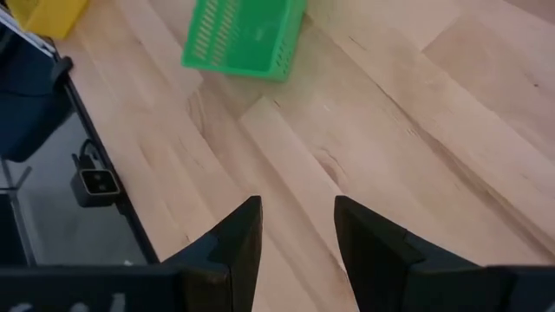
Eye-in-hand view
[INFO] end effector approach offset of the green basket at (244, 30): 27.6 centimetres
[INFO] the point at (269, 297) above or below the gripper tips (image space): below
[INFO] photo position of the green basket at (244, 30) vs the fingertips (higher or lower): higher
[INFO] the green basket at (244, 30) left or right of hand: left
